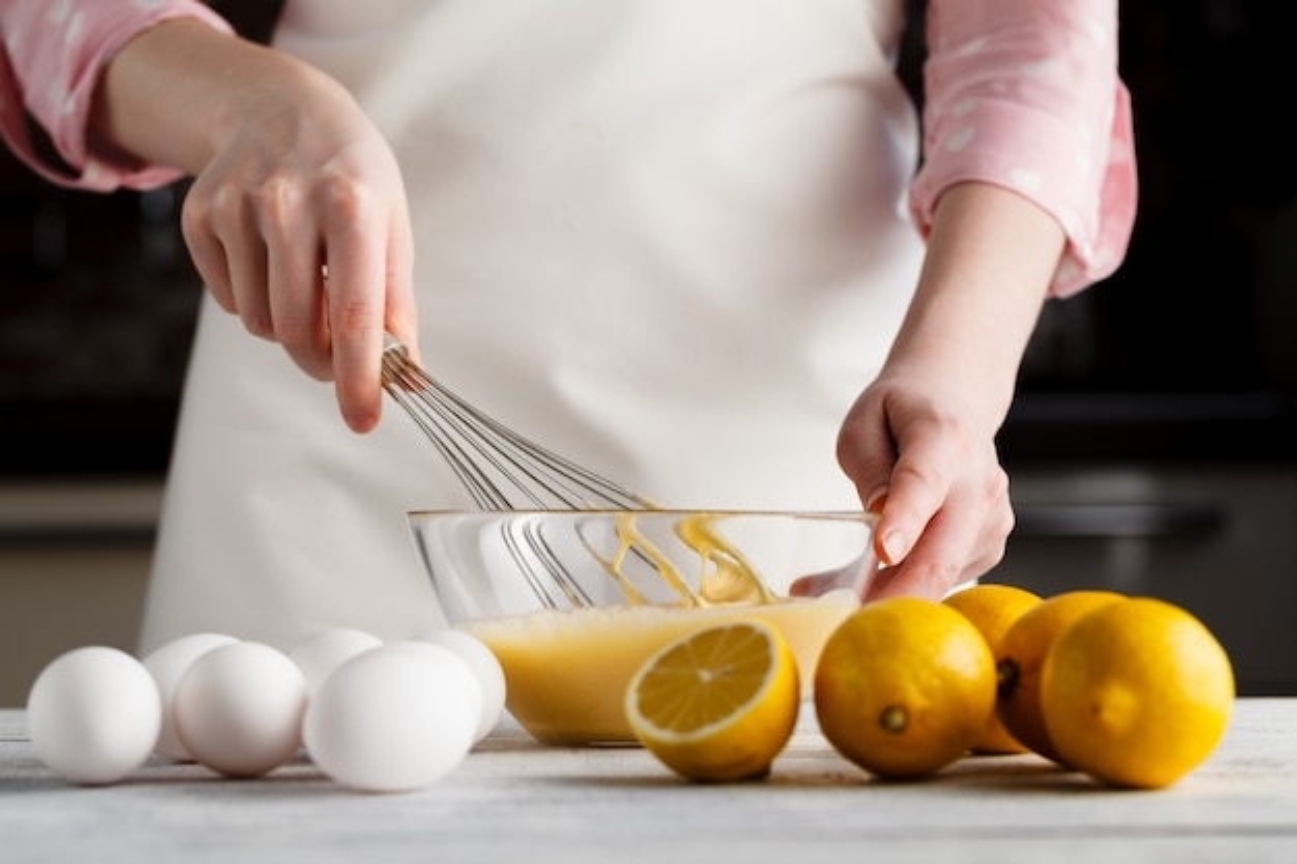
Is the breadth of the yellow lemon at pixel <1136, 693> smaller than 5 centimetres?

no

To pick up the halved lemon at pixel <717, 701>, how wide is it across?

about 5.7 centimetres

What is the depth value of the yellow lemon at pixel <1136, 693>?

about 87.5 centimetres

The white egg at pixel <394, 717> less wide than 2 centimetres?

no

